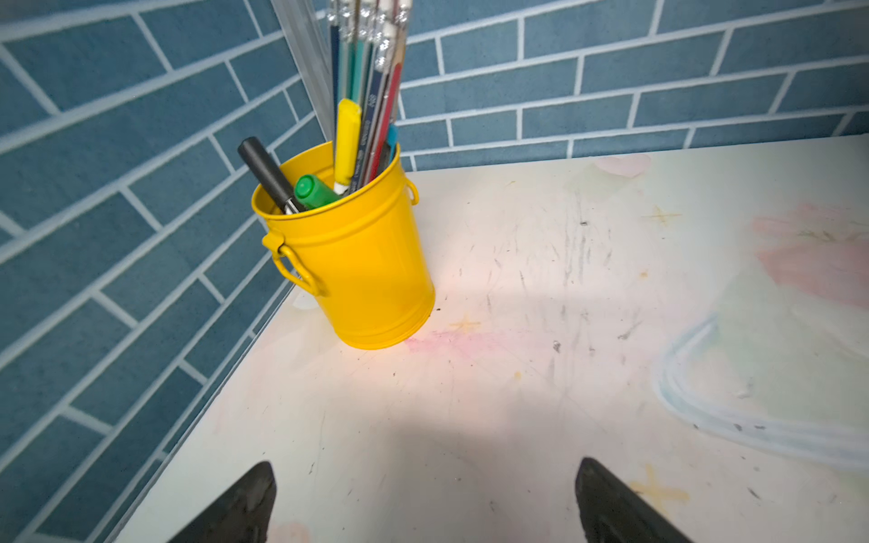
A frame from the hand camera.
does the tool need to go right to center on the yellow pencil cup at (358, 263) No.
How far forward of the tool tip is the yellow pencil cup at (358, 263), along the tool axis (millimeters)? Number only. 110
